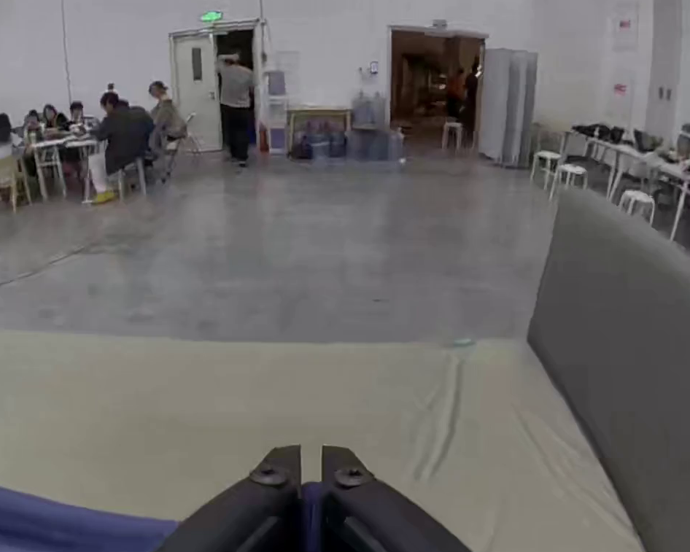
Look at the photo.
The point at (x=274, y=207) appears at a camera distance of 4.0 m.
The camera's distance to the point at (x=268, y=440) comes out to 0.9 m.
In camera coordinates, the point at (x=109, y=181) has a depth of 4.2 m.
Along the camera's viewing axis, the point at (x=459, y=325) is 2.3 m out.
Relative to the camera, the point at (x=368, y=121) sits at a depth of 6.1 m.
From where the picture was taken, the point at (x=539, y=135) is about 5.9 m away.
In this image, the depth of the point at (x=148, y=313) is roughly 2.2 m.
